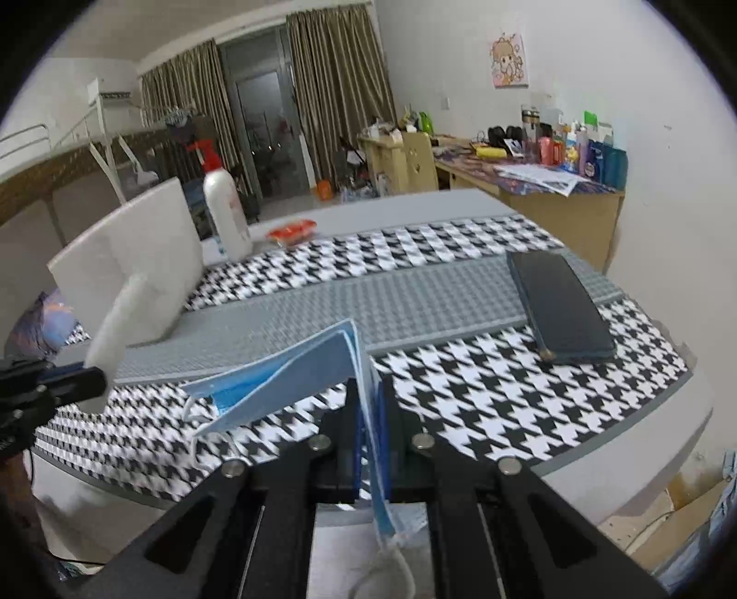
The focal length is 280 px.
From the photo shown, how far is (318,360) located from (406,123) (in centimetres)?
291.6

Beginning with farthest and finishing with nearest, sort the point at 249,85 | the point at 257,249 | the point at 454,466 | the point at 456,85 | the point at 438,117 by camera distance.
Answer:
the point at 249,85
the point at 438,117
the point at 456,85
the point at 257,249
the point at 454,466

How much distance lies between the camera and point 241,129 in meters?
2.929

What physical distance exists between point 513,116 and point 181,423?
65.19 inches

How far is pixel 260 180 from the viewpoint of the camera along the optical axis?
136.99 inches

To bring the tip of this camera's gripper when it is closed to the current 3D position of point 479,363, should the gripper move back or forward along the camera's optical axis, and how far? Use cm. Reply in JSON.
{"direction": "forward", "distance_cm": 6.8}

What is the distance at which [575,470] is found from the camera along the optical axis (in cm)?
11.8

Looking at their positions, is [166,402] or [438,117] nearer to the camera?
[166,402]

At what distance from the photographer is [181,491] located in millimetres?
136

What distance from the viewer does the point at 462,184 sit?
31.52 inches

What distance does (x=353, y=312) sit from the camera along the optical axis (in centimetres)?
26.5

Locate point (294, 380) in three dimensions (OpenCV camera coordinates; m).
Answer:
(-0.032, 0.029, 0.118)

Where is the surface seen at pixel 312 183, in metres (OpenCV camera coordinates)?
(-0.778, -1.798, 3.542)

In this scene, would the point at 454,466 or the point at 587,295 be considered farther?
the point at 587,295

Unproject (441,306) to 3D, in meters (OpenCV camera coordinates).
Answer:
(0.066, -0.007, 0.254)

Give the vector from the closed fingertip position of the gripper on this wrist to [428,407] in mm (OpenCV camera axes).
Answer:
(38, 25, 47)

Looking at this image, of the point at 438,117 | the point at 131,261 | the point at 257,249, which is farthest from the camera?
the point at 438,117

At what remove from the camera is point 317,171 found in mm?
3360

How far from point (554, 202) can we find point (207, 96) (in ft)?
13.282

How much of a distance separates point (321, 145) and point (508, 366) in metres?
3.758

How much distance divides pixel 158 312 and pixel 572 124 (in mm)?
1277

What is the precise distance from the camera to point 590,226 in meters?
0.664

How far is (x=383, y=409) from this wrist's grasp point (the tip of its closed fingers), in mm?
40

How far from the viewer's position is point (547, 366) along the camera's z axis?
182 millimetres

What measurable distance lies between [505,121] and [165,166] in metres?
4.113

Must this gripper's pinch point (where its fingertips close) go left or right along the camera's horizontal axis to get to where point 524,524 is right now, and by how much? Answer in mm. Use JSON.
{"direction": "right", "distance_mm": 32}

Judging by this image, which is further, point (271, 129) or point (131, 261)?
point (271, 129)
